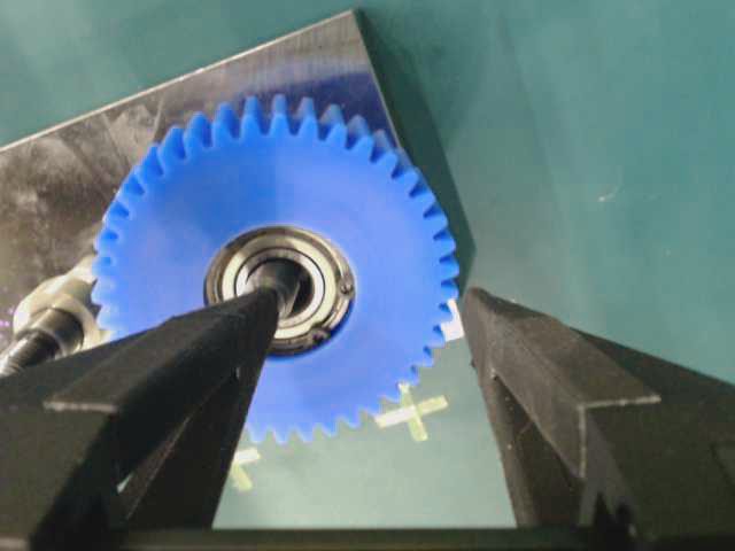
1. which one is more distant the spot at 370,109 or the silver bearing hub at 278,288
The spot at 370,109 is farther.
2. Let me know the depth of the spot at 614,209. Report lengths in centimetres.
23.3 cm, roughly.
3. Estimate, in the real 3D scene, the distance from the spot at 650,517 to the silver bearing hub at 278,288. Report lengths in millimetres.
107 mm
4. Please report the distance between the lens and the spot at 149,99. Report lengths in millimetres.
Somewhere near 205 mm.
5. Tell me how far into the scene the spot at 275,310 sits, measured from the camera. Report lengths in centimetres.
Looks like 16.1 cm.
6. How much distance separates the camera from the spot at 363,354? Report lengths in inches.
7.1 in.
